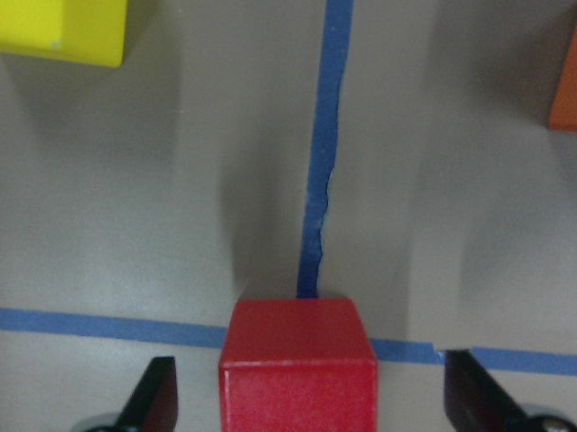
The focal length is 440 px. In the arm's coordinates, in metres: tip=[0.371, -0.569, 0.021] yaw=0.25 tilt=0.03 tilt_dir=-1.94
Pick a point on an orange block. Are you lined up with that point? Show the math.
Orange block: at (563, 118)
Going straight down, the gripper lands at: (307, 364)
Error right in the picture ≈ 0.092 m
Error up in the picture ≈ 0.087 m
Picture right, in the arm's axes = (cos(yaw), sin(yaw)) = (cos(0.25), sin(0.25)) = (0.969, 0.247)
Picture up, in the arm's axes = (-sin(yaw), cos(yaw)) = (-0.247, 0.969)
Move = error right · picture right + error up · picture up = 0.092 · (0.969, 0.247) + 0.087 · (-0.247, 0.969) = (0.068, 0.107) m
Goal = tip + move = (0.371, -0.569) + (0.068, 0.107) = (0.439, -0.462) m
Length of the move = √(0.068² + 0.107²) = 0.127 m
Lined up (within 0.02 m)? 0.127 ≥ 0.02, so no
